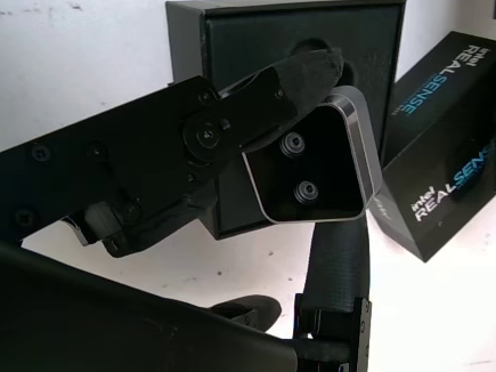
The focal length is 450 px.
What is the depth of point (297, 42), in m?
0.158
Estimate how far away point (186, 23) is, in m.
0.153
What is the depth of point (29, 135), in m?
0.169
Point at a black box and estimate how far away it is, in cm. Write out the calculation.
Location: (439, 140)
Edges: (421, 257), (465, 36)
Apparent size = sqrt((465 - 421)^2 + (257 - 36)^2) = 225 px
True size ≈ 12.1 cm
Distance from the camera = focal length * true size / apparent size = 450 * 12.1 / 225 = 24.2 cm
